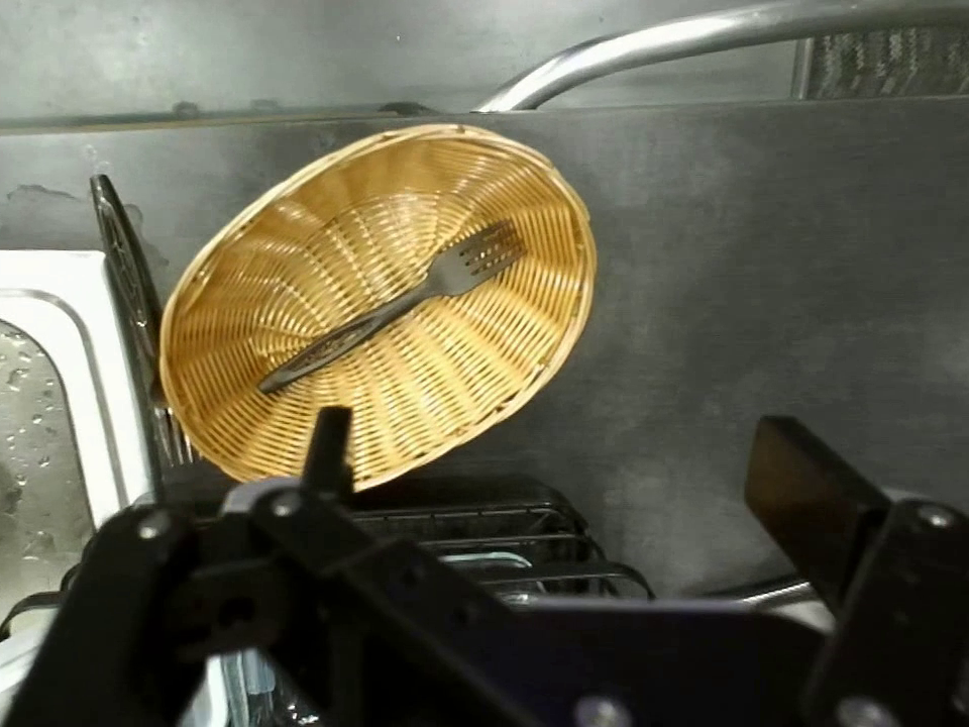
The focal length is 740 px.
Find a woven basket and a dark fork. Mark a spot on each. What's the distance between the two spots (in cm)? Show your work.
Woven basket: pixel (341, 232), depth ≈ 39.5 cm
Dark fork: pixel (402, 302), depth ≈ 40.0 cm
Gap across the image ≈ 4.9 cm
Depth gap = 40.0 - 39.5 = 0.5 cm
Straight-line distance = sqrt(gap across the image^2 + depth gap^2) = sqrt(4.9^2 + 0.5^2) = 4.9 cm
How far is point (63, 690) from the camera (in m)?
0.078
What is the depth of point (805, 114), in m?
0.388
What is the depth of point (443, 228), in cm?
39.3
